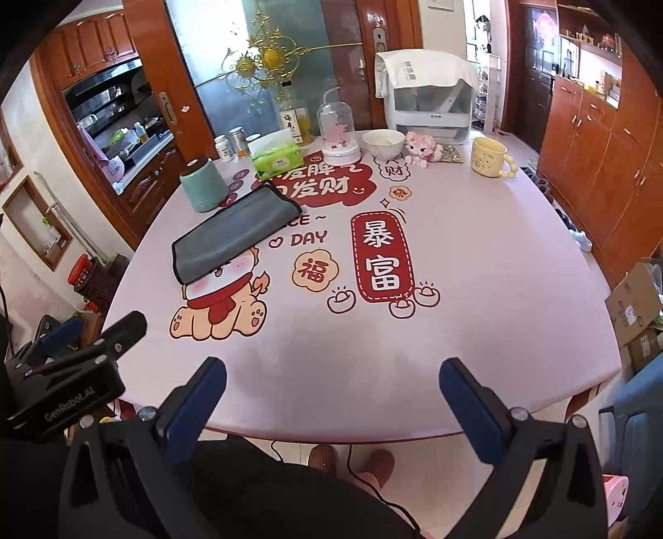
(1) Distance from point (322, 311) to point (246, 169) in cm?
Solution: 59.1 centimeters
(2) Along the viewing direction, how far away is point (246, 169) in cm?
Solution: 72.1 centimeters
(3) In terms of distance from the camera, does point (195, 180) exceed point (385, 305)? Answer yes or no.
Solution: yes
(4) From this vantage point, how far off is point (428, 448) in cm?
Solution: 81.5 centimeters
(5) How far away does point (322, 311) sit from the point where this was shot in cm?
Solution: 38.6 centimeters
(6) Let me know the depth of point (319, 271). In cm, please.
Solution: 43.2 centimeters
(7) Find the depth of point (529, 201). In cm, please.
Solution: 45.8 centimeters
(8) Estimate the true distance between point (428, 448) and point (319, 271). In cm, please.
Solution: 88.4 centimeters
